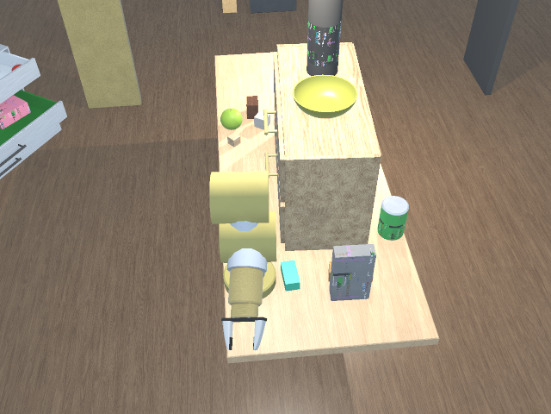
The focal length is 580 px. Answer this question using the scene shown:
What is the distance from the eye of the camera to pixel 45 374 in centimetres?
202.2

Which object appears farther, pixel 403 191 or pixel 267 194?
pixel 403 191

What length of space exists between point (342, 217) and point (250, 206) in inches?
18.18

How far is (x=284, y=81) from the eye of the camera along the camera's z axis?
1.61 m

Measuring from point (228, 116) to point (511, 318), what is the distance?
127.7cm

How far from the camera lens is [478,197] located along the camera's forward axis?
8.553 feet

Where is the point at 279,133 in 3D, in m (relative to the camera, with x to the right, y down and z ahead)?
(0.010, -0.186, 1.469)

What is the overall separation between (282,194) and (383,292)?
0.37 metres

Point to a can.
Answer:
[393, 217]

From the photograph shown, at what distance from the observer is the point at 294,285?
150.3cm

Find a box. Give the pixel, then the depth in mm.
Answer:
(351, 272), 1411 mm

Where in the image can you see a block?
[290, 275]

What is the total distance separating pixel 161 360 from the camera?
2056 mm

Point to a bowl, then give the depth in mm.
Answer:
(325, 96), 1546 mm

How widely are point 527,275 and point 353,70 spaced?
1209 millimetres

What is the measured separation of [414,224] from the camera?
249.7 cm

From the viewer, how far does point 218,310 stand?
2199mm

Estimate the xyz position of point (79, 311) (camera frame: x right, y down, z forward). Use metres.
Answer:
(-0.742, 0.396, 2.203)

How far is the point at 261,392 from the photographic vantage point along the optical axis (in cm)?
196.5

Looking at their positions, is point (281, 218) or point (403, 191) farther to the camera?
point (403, 191)
